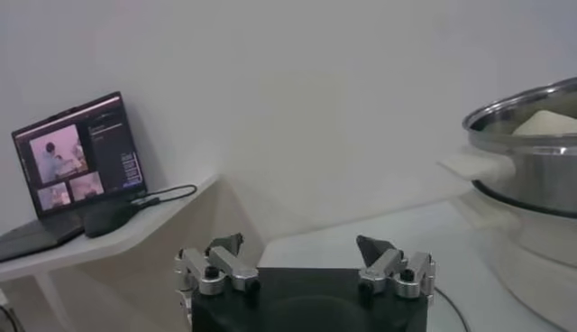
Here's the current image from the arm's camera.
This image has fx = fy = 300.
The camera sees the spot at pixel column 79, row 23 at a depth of 27.7 inches.
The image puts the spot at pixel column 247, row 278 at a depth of 5.9 inches.
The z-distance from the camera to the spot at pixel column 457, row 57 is 23.4 inches.
